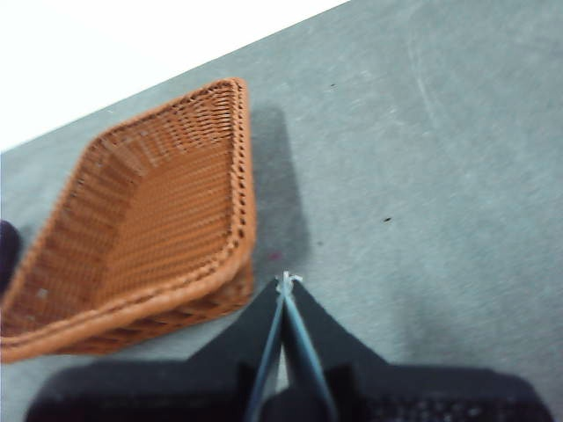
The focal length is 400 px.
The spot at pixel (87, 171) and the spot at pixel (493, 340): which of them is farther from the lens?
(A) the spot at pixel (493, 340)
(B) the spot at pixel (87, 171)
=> B
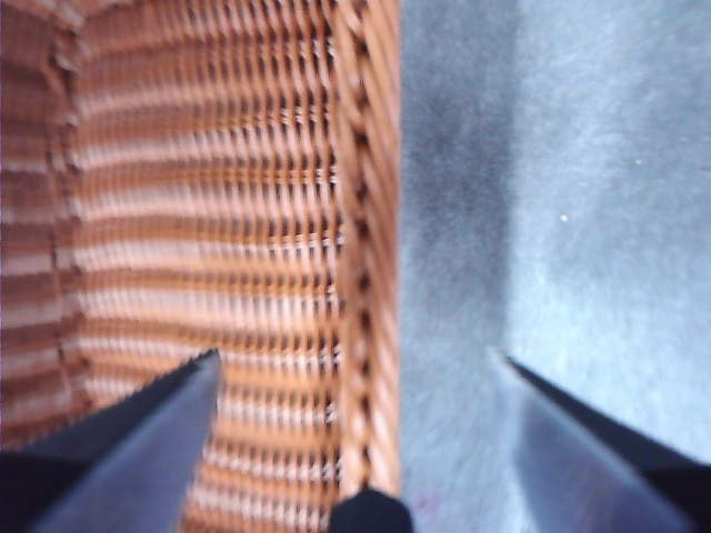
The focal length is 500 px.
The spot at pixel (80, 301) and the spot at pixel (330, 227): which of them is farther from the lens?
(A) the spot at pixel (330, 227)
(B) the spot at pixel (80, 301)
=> B
